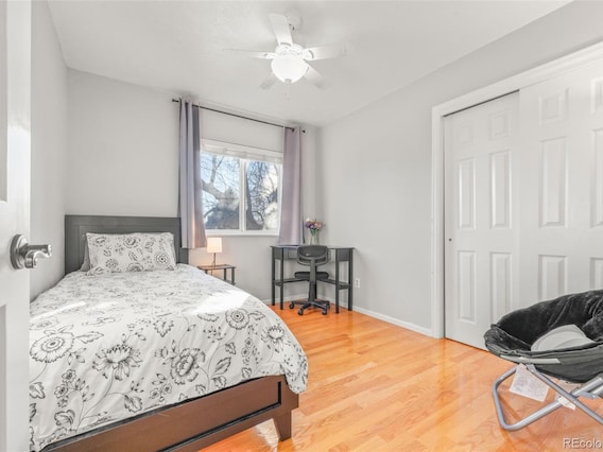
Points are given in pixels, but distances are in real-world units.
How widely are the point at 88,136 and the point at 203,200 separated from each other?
1.32m

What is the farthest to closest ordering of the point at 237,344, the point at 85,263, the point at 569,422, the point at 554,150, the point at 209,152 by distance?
the point at 209,152 > the point at 85,263 > the point at 554,150 > the point at 569,422 > the point at 237,344

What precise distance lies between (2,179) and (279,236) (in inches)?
143

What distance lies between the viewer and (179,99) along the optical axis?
11.0 ft

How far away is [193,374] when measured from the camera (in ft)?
4.10

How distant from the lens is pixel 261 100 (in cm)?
350

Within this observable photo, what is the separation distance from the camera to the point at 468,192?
2.74 m

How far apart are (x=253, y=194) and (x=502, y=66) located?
2948mm

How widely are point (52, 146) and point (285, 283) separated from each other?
2921 millimetres

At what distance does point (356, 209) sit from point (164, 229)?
233cm

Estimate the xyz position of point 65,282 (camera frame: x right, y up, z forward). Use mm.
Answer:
(-1720, -413, 2083)

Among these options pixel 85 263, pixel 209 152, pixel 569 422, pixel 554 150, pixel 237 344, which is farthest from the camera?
pixel 209 152

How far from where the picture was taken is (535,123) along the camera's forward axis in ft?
7.38

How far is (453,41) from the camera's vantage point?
2.47 meters

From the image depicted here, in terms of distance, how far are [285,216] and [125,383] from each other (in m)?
3.16

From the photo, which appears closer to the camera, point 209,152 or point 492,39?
point 492,39

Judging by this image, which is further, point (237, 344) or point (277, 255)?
point (277, 255)

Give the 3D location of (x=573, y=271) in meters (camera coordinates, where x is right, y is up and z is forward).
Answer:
(1.84, -0.31, 2.06)

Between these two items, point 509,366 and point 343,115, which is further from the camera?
point 343,115

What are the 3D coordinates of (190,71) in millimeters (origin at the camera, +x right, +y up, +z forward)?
(-1098, 1522, 2866)

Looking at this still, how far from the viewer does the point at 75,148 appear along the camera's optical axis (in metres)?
2.83

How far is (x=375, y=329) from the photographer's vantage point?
3112 millimetres

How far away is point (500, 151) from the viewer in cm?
250
